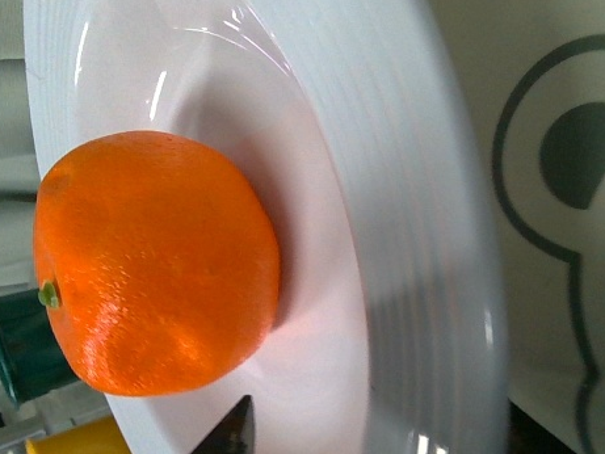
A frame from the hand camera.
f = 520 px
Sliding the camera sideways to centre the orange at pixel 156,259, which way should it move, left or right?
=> left
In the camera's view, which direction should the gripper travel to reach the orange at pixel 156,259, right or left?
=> left
